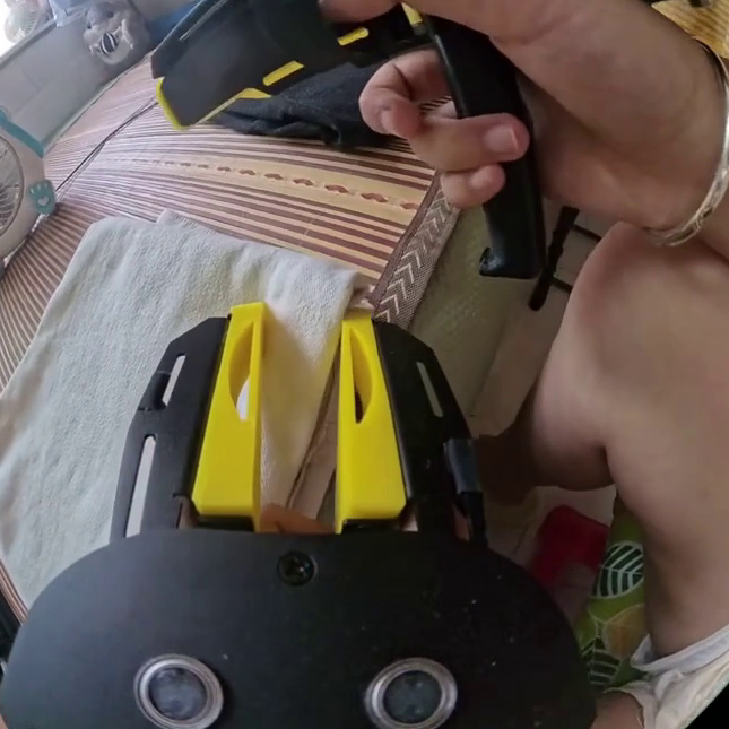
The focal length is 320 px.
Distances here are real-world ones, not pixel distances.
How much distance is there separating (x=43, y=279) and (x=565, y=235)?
1452 millimetres

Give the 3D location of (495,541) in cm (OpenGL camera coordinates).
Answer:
(36.3, -47.0, -75.9)

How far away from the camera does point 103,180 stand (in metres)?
0.45

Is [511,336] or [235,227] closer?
[235,227]

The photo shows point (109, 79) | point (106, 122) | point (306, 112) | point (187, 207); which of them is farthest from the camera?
point (109, 79)

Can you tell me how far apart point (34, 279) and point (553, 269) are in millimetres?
1399

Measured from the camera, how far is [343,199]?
0.32m

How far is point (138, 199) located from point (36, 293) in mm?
273

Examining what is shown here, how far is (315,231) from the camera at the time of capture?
0.31 meters

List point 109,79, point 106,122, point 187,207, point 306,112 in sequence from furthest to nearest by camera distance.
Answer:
point 109,79, point 106,122, point 187,207, point 306,112

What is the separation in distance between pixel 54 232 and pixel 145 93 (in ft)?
2.12

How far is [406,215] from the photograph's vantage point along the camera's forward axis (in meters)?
0.30

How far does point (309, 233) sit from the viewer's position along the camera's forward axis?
312mm

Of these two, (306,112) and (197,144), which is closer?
(306,112)

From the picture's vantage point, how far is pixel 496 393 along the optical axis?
2.945ft

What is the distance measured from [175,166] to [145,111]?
1.512 feet

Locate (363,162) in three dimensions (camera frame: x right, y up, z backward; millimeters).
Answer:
(7, 239, -334)

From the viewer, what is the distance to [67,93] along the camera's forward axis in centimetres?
82.3

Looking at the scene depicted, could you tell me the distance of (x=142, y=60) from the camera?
92.1cm

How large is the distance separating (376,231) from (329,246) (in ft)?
0.17

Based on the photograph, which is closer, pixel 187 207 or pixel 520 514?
pixel 187 207

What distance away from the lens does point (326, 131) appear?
0.30 metres

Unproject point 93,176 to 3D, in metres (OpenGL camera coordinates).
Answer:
(-0.612, 0.427, -0.466)
